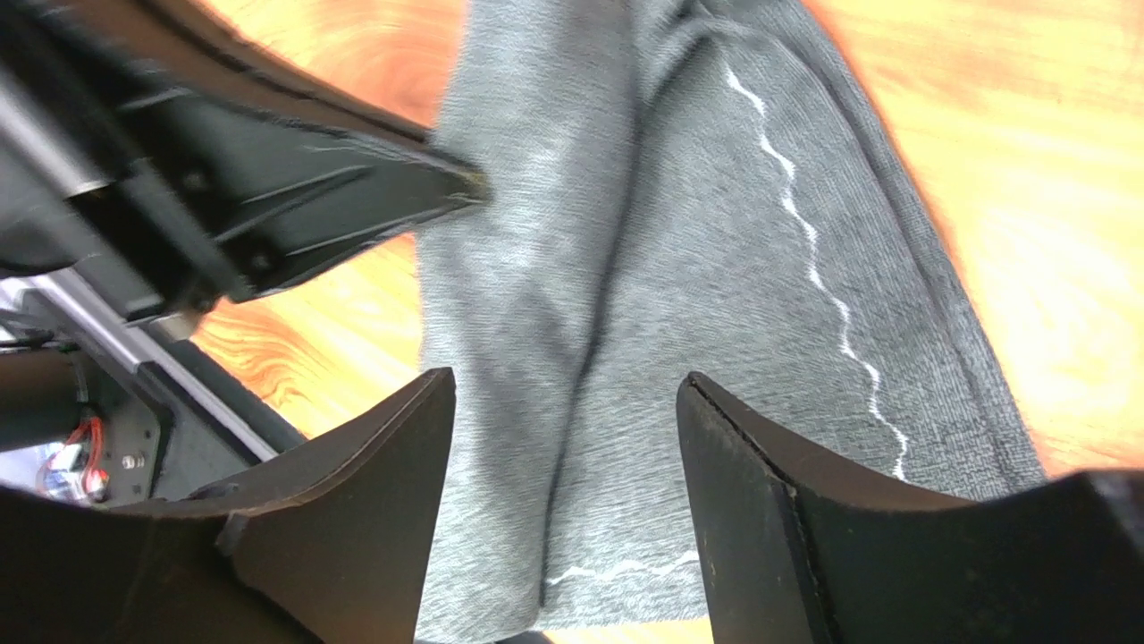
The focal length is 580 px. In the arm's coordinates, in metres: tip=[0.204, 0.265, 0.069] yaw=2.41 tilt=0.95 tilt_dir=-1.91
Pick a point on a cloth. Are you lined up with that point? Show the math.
Cloth: pixel (671, 242)
Going straight down, the gripper lands at: (641, 365)
Error right in the picture ≈ 0.011 m
Error up in the picture ≈ 0.041 m
Picture right, in the arm's axes = (cos(yaw), sin(yaw)) = (cos(2.41), sin(2.41)) = (-0.744, 0.668)
Picture up, in the arm's axes = (-sin(yaw), cos(yaw)) = (-0.668, -0.744)
Move = error right * picture right + error up * picture up = 0.011 * (-0.744, 0.668) + 0.041 * (-0.668, -0.744) = (-0.036, -0.023) m
New position = tip + move = (0.204, 0.265) + (-0.036, -0.023) = (0.168, 0.242) m
Distance to move = sqrt((-0.036)^2 + (-0.023)^2) = 0.043 m
Lined up (within 0.02 m)? 0.043 >= 0.02, so no
